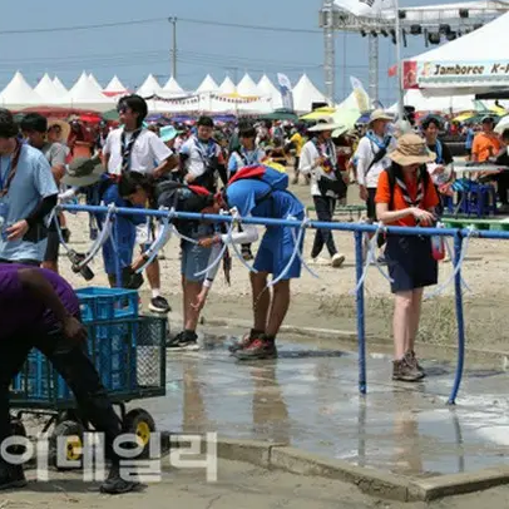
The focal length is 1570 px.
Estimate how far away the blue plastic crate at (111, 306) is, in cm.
890.6
